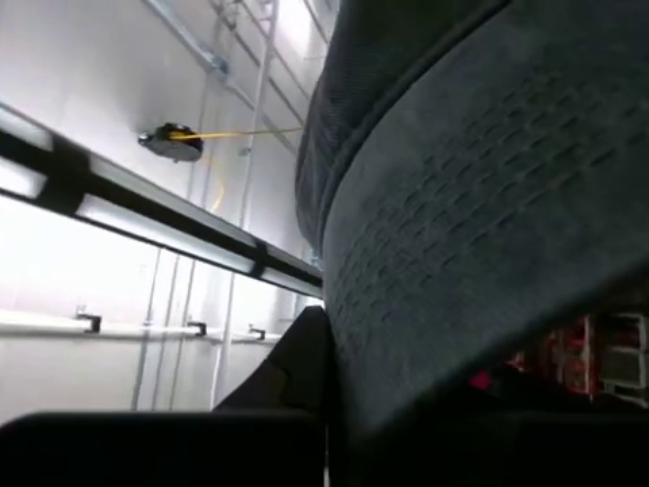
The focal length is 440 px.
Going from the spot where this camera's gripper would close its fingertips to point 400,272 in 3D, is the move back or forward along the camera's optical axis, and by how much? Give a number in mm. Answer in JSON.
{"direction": "back", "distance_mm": 33}

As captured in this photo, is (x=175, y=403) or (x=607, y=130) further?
(x=175, y=403)

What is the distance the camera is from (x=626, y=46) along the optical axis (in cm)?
7.0

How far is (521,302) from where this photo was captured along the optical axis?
63 mm

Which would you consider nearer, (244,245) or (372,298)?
(372,298)

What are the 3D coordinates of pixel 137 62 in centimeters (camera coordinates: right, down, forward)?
(-120.7, -116.1, 270.7)

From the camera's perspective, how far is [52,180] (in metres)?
1.199

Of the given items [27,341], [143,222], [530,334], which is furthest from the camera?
[27,341]

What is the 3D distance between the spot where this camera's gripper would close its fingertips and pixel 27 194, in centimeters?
136.9

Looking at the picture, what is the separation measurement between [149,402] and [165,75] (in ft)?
7.204

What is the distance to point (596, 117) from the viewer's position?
0.223 ft

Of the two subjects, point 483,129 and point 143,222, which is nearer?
point 483,129

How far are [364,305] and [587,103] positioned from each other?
0.155 ft

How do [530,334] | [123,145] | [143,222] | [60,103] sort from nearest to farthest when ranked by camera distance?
[530,334], [143,222], [60,103], [123,145]

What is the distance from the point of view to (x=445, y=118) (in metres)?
0.081

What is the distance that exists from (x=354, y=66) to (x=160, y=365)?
9.710ft

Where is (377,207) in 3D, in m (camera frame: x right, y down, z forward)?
(0.010, -0.007, 0.084)

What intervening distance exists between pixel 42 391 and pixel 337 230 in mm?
2404

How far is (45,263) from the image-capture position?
6.627 feet

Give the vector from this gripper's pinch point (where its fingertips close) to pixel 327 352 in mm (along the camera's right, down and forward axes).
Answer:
(-1, 0, -31)

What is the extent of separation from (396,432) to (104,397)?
2697mm

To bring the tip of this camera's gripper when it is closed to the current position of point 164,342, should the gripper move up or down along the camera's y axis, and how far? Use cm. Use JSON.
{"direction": "down", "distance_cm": 63.4}

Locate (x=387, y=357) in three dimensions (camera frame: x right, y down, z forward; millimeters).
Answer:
(10, 19, 75)

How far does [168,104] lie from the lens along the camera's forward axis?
116.52 inches

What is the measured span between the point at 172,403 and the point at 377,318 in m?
3.148

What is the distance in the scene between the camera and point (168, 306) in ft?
9.270

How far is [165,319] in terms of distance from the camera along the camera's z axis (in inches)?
110.00
